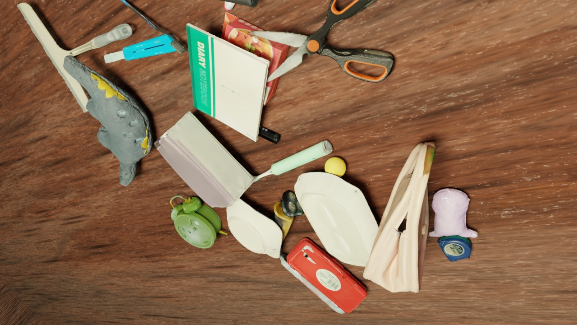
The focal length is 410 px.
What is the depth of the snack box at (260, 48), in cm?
71.6
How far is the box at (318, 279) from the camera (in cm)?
98.9
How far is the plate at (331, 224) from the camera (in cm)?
83.7
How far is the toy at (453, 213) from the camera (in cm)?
73.6
